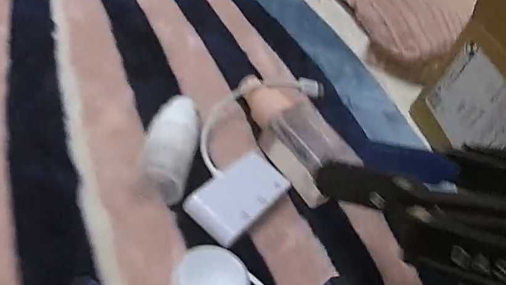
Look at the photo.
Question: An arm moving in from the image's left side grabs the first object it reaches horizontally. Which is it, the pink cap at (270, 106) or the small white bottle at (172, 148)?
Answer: The small white bottle

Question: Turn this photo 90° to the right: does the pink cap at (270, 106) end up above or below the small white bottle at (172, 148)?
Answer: Below

